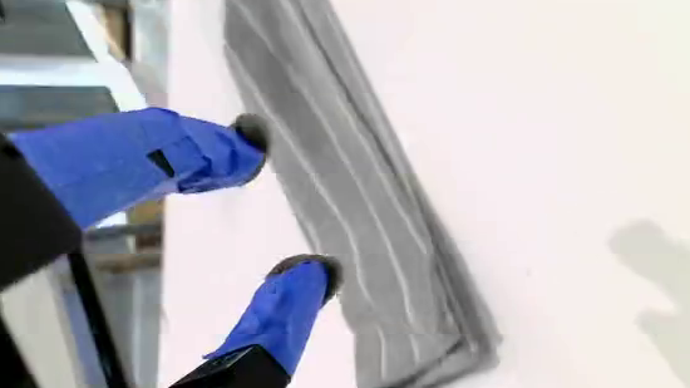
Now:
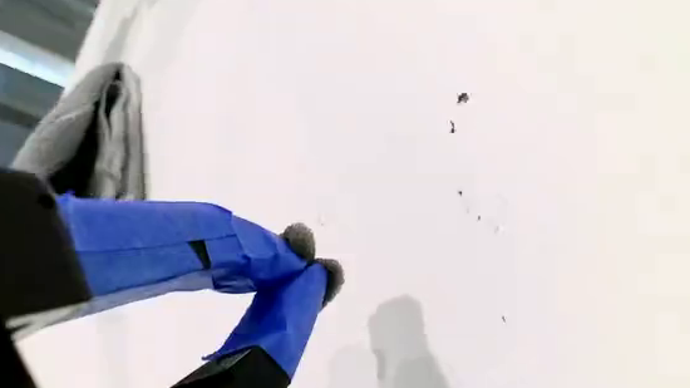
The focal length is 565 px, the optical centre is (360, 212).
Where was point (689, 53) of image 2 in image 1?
out of view
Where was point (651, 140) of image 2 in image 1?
out of view
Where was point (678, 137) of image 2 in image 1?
out of view
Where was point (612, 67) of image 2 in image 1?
out of view
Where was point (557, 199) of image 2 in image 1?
out of view
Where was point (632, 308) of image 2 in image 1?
out of view
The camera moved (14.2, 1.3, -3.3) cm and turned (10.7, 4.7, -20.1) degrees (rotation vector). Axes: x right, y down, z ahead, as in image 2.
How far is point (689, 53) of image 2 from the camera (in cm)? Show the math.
In image 1: out of view, so can't triangulate
Depth ≈ 11.0 cm
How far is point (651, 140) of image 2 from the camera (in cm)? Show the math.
In image 1: out of view, so can't triangulate
Depth ≈ 11.0 cm
